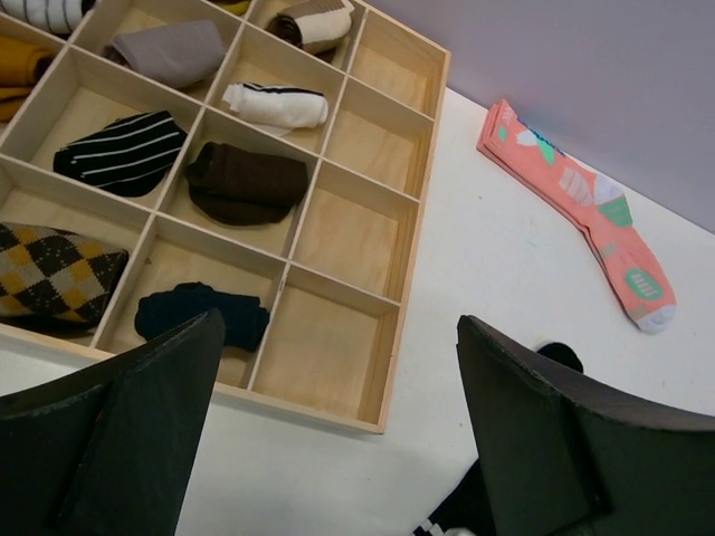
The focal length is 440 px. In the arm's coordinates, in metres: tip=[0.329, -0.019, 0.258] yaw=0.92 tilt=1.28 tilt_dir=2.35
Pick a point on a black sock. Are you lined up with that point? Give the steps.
Black sock: at (465, 508)
Spot straight below the gripper: (235, 384)
Error right in the image ≈ 0.231 m
Error up in the image ≈ -0.097 m
Image right, in the arm's axes = (cos(yaw), sin(yaw)) = (cos(0.92), sin(0.92)) = (0.606, 0.796)
Image up, in the arm's axes = (-sin(yaw), cos(yaw)) = (-0.796, 0.606)
Move = error right × image right + error up × image up = 0.231 × (0.606, 0.796) + (-0.097) × (-0.796, 0.606) = (0.217, 0.125) m
New position = tip + move = (0.329, -0.019) + (0.217, 0.125) = (0.546, 0.106) m
Distance to move = √(0.217² + 0.125²) = 0.250 m
Lined up (within 0.02 m)? 0.250 ≥ 0.02, so no
